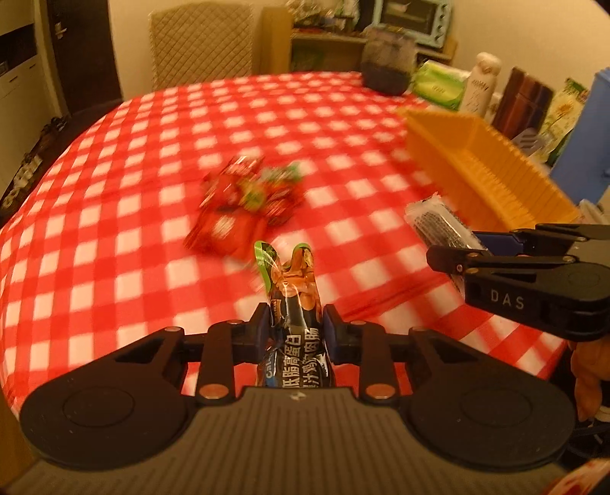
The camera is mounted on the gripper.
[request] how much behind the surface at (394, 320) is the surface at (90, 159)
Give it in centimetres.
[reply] Depth-wise, the surface at (90, 159) exceeds the surface at (394, 320) by 13.3 cm.
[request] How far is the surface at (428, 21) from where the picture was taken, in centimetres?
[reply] The distance between the lens and the surface at (428, 21) is 99.4 cm.
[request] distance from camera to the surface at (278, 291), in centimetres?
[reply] The surface at (278, 291) has a depth from the camera of 15.2 cm.
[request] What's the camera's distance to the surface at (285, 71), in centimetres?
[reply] Along the camera's viewing axis, the surface at (285, 71) is 100.9 cm out.
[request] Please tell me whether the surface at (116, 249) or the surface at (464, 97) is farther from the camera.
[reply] Looking at the surface at (116, 249) and the surface at (464, 97), the one further back is the surface at (464, 97).
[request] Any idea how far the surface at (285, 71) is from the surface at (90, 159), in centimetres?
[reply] The 3D distance between the surface at (285, 71) and the surface at (90, 159) comes to 89.8 cm.
